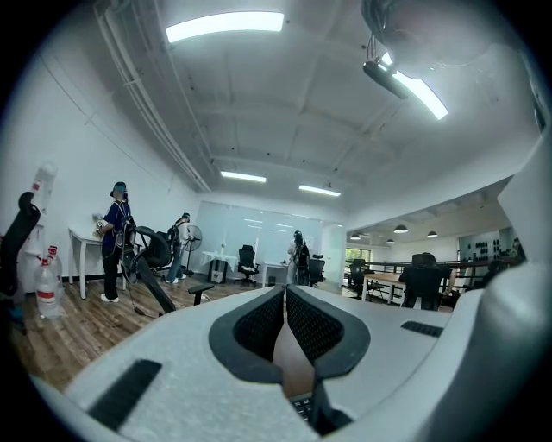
Pixel (202,258) lies at roughly 2.95 m from the camera.
The distance from the camera to pixel (352,115) comes out to 2.00 m.
The vector from pixel (353,129) to pixel (185,161) has a length of 3.86 m.
How much farther pixel (250,259) is than pixel (309,115) from the camera: 1.48 m.
The depth of pixel (292,153) is 3.33 m.
From pixel (352,115) to pixel (309,115) it is 0.89 m.
